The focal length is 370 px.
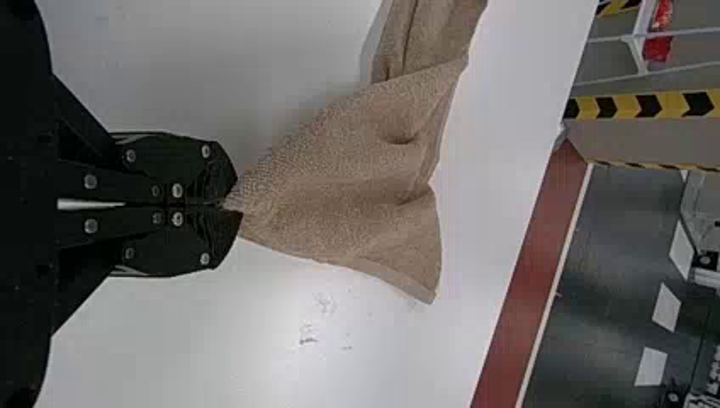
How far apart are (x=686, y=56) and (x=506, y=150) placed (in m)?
1.96

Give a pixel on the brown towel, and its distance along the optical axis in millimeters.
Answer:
(338, 182), 300 millimeters

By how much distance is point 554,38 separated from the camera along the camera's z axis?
1.665ft

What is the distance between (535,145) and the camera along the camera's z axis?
0.52 metres

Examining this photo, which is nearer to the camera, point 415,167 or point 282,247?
point 282,247

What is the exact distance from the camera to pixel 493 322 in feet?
1.69

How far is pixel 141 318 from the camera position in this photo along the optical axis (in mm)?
230

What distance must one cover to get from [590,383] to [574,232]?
6.393 feet

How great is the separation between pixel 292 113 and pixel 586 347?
4086 millimetres

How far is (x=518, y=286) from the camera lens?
233.3 cm

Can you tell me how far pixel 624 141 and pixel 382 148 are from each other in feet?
8.21

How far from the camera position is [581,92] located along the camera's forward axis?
6.831ft

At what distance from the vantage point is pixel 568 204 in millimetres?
2651

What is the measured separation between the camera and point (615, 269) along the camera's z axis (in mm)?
3660

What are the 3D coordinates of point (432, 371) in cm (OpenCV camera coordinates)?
(8.0, 20.2, 44.0)

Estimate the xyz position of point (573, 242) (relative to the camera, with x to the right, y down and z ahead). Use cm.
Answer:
(160.4, 30.7, 283.1)

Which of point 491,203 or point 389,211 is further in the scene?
point 491,203

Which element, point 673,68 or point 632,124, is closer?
point 673,68
